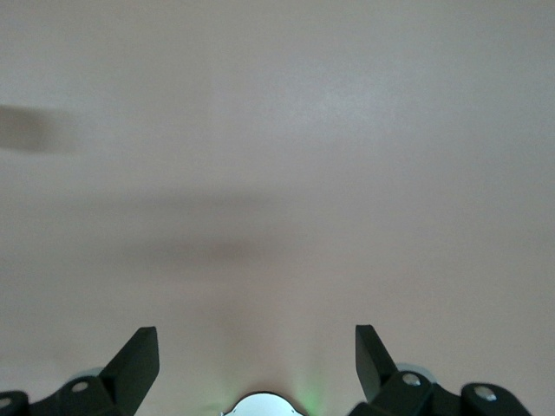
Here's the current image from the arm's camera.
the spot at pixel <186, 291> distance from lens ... 67 centimeters
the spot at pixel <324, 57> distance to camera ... 58 centimeters
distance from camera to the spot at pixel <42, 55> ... 59 centimeters
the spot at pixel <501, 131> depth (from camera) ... 60 centimeters
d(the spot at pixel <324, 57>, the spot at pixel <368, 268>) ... 40 centimeters
